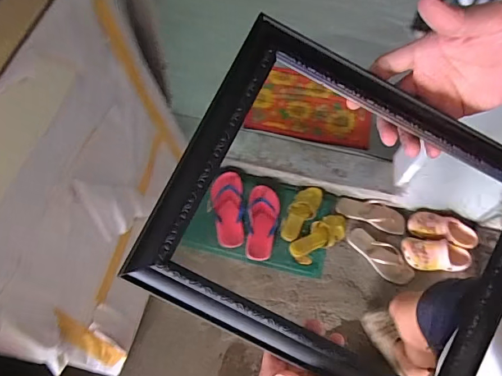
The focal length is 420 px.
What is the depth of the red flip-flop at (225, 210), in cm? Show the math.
Edges: (227, 171), (229, 249)
Real size ≈ 26.4 cm
Size in the image = sqrt((229 - 227)^2 + (249 - 171)^2) = 78 px
Distance from the camera = focal length * real size / size in the image = 420 * 26.4 / 78 = 142.2 cm
